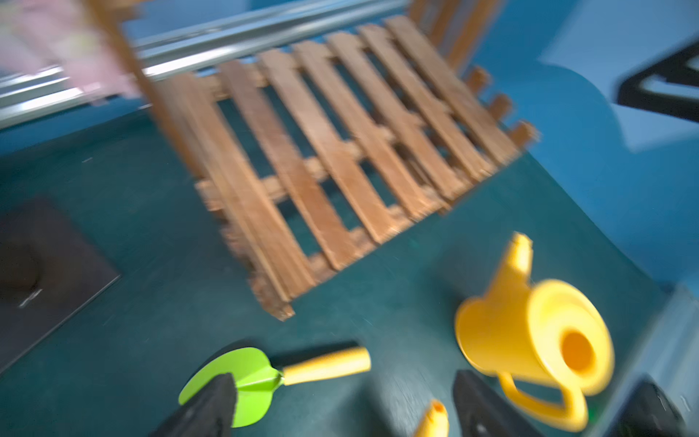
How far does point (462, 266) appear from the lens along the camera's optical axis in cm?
36.8

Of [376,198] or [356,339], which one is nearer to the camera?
[376,198]

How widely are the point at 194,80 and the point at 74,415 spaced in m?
0.319

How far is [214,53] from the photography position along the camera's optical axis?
33.5cm

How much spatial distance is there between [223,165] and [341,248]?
10.5 centimetres

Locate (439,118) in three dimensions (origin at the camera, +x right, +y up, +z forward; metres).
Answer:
(0.095, 0.106, 0.248)

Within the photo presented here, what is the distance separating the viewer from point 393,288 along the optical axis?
337 mm

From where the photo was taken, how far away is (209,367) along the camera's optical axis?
261 mm

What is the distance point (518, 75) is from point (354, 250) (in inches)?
22.57

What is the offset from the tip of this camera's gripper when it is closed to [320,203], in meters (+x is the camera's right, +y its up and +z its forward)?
(-0.020, 0.070, 0.096)

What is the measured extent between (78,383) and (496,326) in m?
0.443

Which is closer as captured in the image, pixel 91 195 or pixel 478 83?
pixel 478 83

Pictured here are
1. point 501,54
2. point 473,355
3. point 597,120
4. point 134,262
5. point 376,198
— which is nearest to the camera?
point 376,198

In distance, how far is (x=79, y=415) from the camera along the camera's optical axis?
23.8cm

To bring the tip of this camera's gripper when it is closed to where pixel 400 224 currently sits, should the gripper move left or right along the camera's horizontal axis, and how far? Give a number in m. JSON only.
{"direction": "right", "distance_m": 0.047}

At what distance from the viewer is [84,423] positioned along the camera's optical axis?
237 mm

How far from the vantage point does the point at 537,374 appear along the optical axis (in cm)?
23.6

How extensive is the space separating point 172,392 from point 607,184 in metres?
0.769

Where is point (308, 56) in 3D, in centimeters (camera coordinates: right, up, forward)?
(-3.7, 16.1, 24.1)

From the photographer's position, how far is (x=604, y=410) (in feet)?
1.137

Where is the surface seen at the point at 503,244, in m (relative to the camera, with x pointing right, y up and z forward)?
(0.255, -0.020, 0.395)

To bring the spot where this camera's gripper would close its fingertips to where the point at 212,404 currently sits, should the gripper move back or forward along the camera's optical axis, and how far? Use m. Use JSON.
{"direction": "back", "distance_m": 0.018}

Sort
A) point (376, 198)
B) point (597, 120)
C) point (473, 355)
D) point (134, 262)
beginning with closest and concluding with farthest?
point (376, 198) → point (134, 262) → point (473, 355) → point (597, 120)

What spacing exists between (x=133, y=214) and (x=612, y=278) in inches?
29.09

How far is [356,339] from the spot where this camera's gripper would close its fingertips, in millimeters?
227

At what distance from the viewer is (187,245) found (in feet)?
0.995

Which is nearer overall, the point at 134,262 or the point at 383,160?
the point at 383,160
